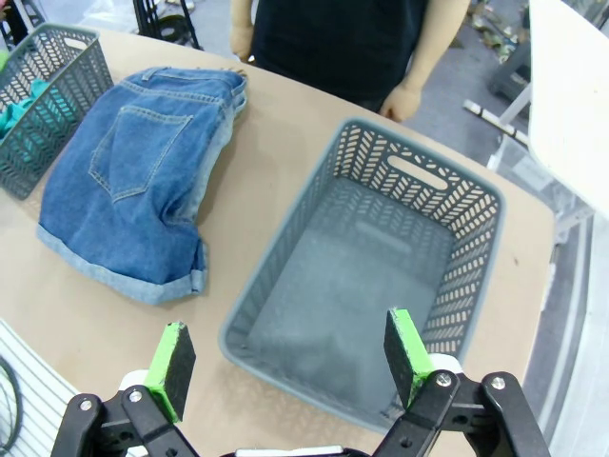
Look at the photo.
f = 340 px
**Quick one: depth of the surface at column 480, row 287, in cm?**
Depth: 33.5cm.

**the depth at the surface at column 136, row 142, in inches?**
About 15.1in from the camera.

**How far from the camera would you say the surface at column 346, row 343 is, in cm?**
Depth: 41.8cm.

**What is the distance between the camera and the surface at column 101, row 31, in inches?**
23.4in.

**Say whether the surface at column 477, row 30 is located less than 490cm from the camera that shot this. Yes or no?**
Yes.

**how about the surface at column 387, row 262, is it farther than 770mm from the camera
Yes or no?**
No.

